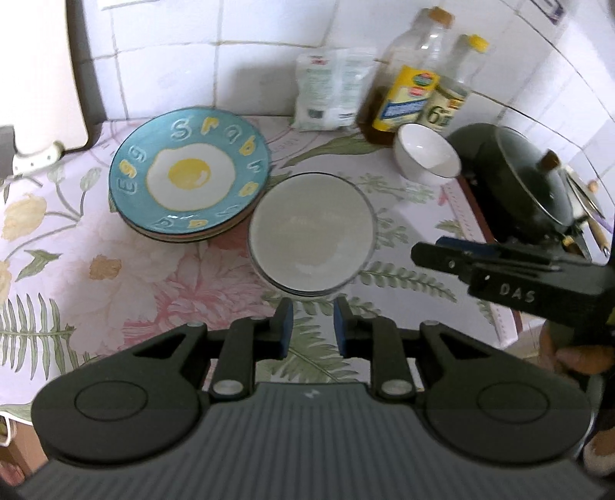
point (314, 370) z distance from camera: 11.2 in
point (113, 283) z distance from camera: 10.6 in
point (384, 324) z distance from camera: 3.8 in
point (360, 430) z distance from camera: 1.9 in
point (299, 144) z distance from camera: 16.9 in
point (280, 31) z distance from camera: 12.6 in
